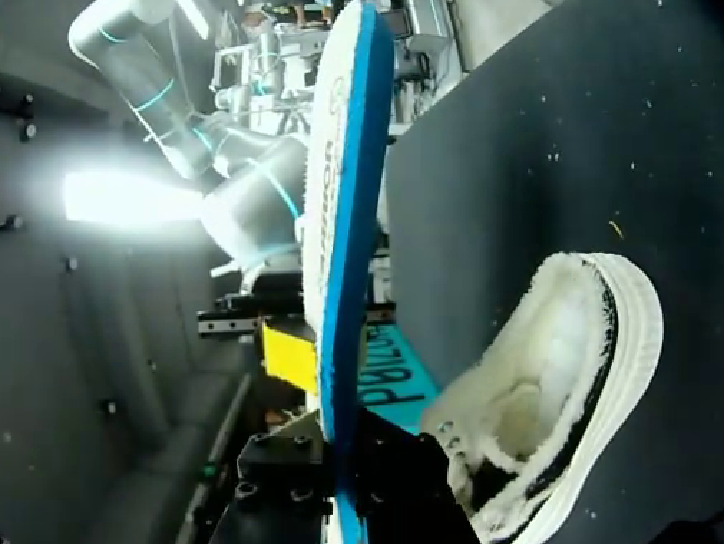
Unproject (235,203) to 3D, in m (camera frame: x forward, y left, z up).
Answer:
(0.320, 0.142, 0.081)

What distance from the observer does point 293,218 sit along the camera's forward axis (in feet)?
1.162

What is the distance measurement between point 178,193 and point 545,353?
3.252 m

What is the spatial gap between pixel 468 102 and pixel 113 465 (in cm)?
357.9

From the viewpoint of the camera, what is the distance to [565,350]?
153 mm

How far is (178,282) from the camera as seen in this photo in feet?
11.278

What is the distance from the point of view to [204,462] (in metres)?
2.567

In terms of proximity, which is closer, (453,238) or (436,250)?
(453,238)

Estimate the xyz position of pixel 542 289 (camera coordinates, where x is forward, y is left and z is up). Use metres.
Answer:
(0.136, -0.093, -0.007)

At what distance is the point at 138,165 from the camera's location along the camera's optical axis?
2.385 m

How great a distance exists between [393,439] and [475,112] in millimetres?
294

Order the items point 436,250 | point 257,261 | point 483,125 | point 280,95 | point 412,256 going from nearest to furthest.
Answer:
point 483,125 → point 257,261 → point 436,250 → point 412,256 → point 280,95

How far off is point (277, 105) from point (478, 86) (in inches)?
72.45

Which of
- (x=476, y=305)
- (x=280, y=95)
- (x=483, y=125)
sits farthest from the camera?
(x=280, y=95)

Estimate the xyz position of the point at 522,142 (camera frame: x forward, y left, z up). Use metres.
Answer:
(0.196, -0.124, 0.102)

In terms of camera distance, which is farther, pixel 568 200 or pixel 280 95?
pixel 280 95

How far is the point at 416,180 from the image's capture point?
1.579 feet

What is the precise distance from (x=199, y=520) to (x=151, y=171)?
3808 millimetres

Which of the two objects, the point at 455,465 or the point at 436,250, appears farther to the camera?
the point at 436,250

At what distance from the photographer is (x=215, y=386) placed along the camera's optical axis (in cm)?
376.0

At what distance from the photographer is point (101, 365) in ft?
6.323

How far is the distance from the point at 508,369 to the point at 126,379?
134.77 inches

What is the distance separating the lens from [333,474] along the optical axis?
0.253ft
